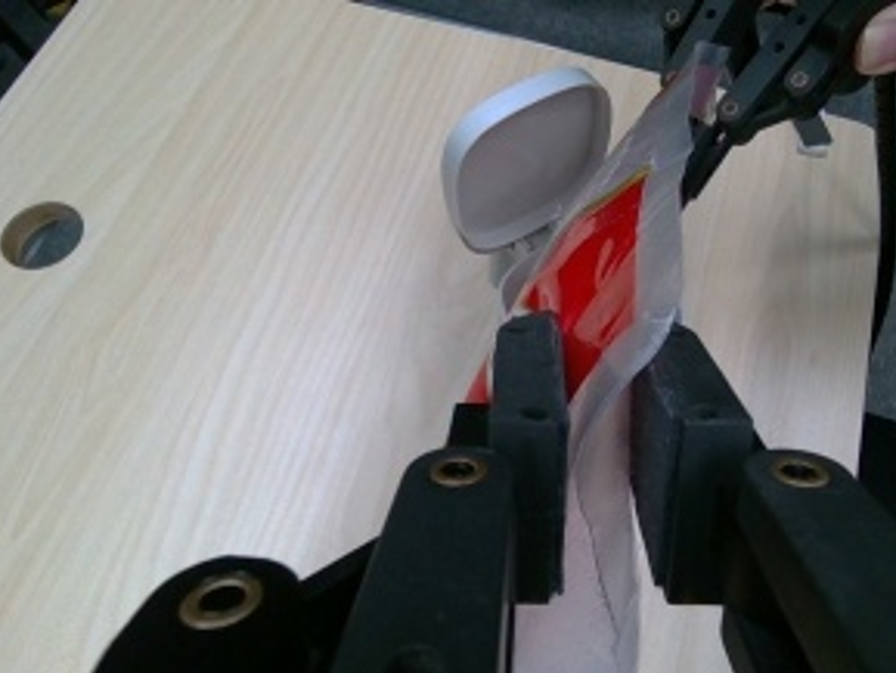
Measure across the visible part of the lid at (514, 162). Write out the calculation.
Physical span ≈ 7.7 cm
Endpoints: (447, 201), (609, 109)
Span in the image = √((609 - 447)² + (201 - 109)²) = 186 px
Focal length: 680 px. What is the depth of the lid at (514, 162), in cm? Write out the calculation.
Depth = focal length × physical span / span in the image = 680 × 7.7 / 186 = 28.2 cm
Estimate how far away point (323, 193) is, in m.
0.439
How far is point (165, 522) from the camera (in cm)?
35.6
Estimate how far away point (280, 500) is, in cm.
36.3
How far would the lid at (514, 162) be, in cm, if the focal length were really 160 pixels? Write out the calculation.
Depth = focal length × physical span / span in the image = 160 × 7.7 / 186 = 6.6 cm
